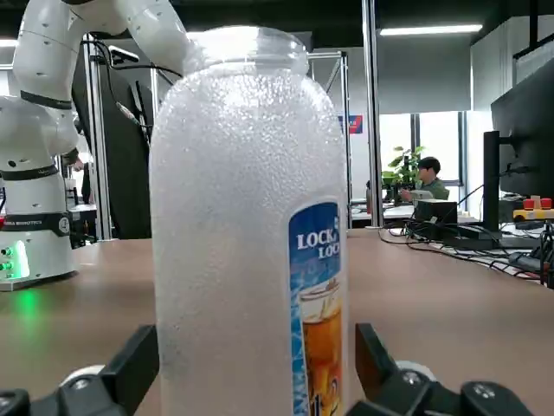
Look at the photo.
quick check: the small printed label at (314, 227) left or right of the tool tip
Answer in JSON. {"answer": "right"}
